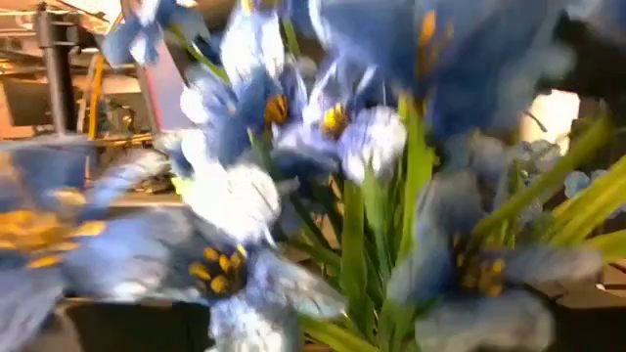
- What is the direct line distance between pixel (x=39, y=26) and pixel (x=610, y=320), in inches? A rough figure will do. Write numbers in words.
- thirty-seven inches
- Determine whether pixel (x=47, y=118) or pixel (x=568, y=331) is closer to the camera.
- pixel (x=568, y=331)
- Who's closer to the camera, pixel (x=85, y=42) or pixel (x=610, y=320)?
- pixel (x=610, y=320)
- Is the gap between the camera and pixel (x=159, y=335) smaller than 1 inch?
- no
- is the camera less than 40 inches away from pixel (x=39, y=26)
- yes
